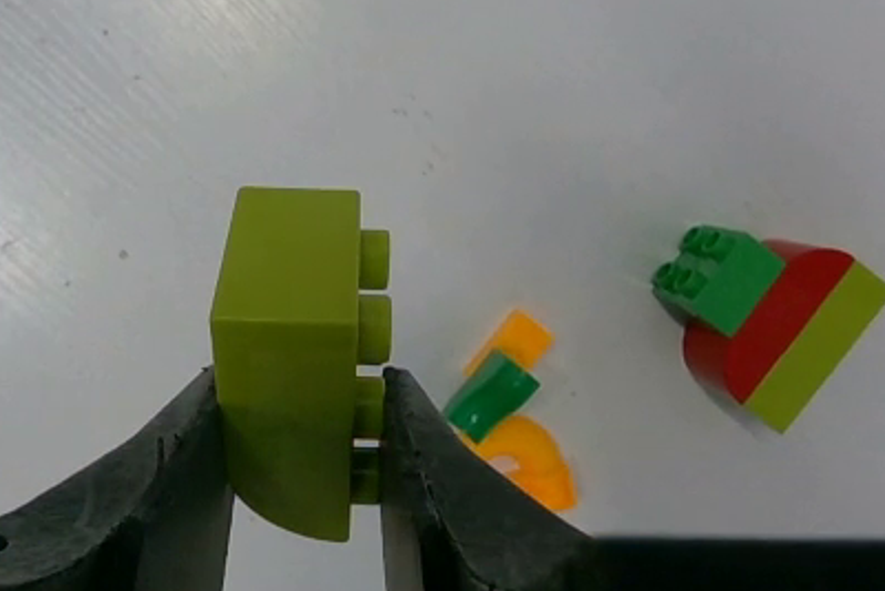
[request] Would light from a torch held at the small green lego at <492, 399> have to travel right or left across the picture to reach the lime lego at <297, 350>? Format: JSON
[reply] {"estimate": "left"}
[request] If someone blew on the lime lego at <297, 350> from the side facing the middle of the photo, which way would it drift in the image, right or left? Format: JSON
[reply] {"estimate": "left"}
